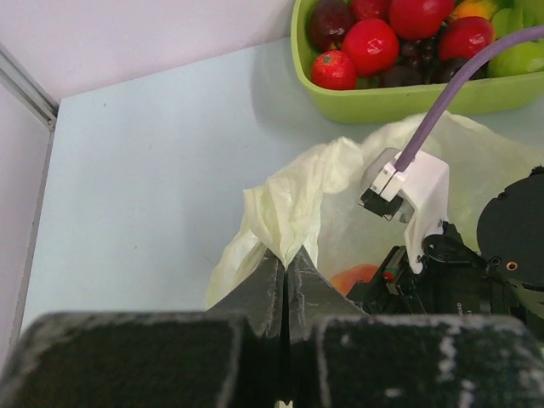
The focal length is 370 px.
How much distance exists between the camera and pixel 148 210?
502 millimetres

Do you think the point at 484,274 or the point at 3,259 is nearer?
the point at 484,274

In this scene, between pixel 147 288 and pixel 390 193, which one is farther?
pixel 147 288

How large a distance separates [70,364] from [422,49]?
57.1 cm

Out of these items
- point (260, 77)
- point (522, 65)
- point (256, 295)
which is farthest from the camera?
point (260, 77)

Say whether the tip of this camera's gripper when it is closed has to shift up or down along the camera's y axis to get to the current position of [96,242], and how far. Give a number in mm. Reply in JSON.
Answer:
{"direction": "down", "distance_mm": 31}

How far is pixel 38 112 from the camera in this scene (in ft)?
2.163

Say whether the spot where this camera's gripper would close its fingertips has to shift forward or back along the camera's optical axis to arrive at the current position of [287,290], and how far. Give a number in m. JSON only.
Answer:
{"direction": "back", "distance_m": 0.052}

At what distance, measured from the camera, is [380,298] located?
0.236 metres

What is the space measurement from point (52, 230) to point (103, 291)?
0.134m

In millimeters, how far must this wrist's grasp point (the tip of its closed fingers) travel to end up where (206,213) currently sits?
344

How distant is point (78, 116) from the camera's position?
0.630 m

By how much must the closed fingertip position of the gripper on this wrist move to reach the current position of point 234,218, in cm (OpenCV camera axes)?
(-5.4, 0.0, 32.0)

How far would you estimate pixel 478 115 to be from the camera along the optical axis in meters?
0.473

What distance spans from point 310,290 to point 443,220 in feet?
0.627

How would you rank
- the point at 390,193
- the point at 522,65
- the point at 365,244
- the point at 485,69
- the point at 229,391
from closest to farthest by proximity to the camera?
1. the point at 229,391
2. the point at 390,193
3. the point at 365,244
4. the point at 522,65
5. the point at 485,69

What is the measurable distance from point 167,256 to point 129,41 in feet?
1.236

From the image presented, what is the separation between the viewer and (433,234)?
0.799ft

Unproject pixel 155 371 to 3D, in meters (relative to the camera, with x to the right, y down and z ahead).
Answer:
(-0.010, 0.014, 0.032)

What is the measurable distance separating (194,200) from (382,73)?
1.043 feet

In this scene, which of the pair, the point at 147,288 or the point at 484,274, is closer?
the point at 484,274

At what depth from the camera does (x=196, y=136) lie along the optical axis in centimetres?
55.5

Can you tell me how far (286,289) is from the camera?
3.88 inches

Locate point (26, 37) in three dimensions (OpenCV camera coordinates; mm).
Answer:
(-376, -255, 579)

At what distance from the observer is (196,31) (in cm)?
61.3

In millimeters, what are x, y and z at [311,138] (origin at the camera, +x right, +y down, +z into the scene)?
(56, -91, 512)

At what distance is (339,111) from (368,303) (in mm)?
310
